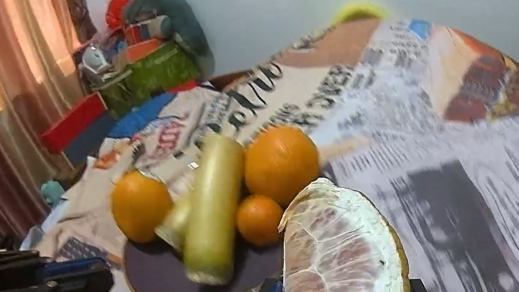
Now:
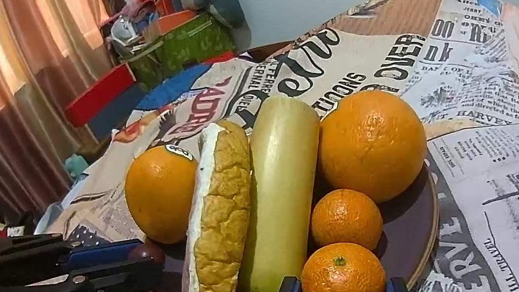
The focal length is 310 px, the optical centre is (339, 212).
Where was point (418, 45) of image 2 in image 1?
[346, 75]
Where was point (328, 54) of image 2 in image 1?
[271, 88]
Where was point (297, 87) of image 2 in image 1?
[243, 118]
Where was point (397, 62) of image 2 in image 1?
[326, 91]
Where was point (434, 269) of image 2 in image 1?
hidden
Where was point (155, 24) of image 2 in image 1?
[124, 52]
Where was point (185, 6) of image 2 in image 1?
[152, 34]
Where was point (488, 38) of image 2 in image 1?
[412, 61]
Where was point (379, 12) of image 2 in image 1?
[318, 46]
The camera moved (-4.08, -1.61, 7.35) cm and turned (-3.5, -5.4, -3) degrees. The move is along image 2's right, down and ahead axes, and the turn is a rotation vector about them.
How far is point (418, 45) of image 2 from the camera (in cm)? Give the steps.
In image 1: (346, 75)
Lens distortion: too large to triangulate
Depth by eye ≈ 36.7 cm
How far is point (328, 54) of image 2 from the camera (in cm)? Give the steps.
In image 1: (271, 88)
Lens distortion: too large to triangulate
Depth by eye ≈ 40.1 cm
